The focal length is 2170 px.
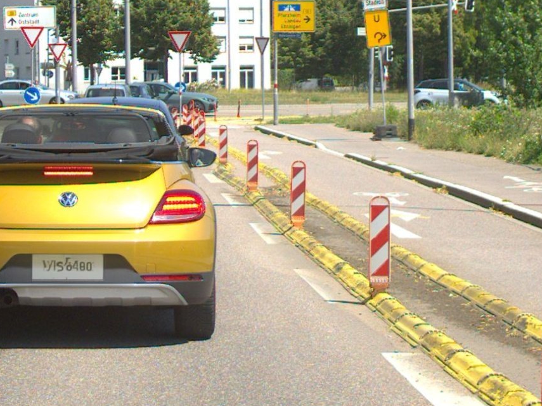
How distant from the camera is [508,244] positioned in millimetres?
22298

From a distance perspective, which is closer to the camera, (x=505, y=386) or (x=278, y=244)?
(x=505, y=386)

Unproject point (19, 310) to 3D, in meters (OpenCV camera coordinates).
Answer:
(-1.46, 0.62, 12.57)

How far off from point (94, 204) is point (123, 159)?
1.28 ft

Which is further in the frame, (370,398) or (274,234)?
(274,234)

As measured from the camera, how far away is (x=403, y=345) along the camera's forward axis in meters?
13.7

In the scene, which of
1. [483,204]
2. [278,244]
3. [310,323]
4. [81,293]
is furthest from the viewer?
[483,204]

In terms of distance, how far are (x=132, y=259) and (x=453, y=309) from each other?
14.4 feet

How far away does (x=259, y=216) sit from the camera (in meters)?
26.0

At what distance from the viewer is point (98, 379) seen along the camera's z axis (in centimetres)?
1171

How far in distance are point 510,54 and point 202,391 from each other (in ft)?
213

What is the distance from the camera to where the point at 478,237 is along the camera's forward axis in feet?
76.2

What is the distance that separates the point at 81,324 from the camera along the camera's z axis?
1211 cm

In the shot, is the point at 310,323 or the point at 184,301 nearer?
the point at 184,301

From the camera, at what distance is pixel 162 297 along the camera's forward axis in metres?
12.2

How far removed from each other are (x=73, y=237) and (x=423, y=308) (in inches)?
173

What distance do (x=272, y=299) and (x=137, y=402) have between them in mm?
5427

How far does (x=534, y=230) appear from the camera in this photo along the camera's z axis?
79.5ft

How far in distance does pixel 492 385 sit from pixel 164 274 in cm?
197

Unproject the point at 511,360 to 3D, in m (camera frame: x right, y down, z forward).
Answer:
(1.41, 0.92, 12.95)

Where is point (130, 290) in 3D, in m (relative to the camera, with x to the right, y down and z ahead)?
(-0.77, 0.48, 11.95)

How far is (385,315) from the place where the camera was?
15.5 meters

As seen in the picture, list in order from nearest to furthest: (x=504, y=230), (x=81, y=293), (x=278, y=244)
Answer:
(x=81, y=293)
(x=278, y=244)
(x=504, y=230)
